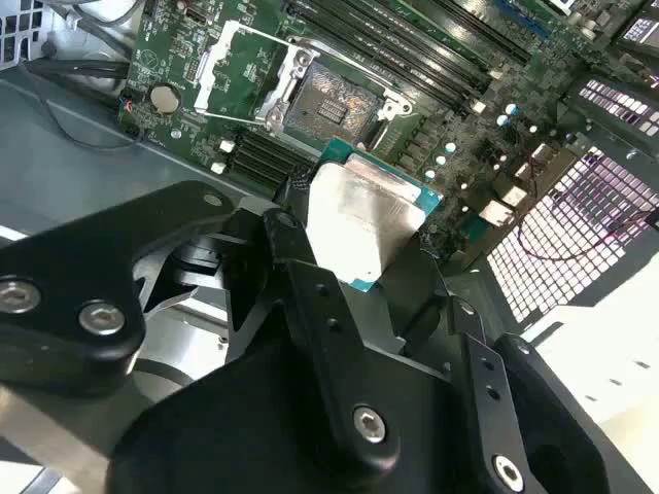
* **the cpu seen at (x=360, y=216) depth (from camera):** 14.9 centimeters
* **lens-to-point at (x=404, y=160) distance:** 32.0 centimeters
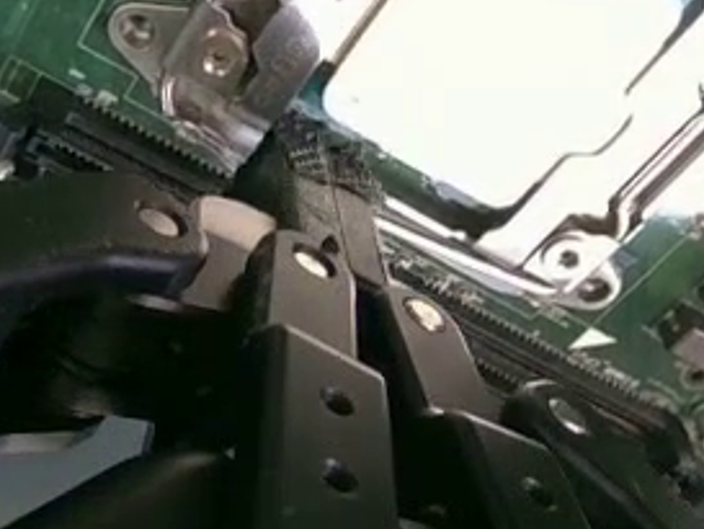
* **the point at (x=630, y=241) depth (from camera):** 18.6 centimeters
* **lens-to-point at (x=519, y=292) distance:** 19.1 centimeters
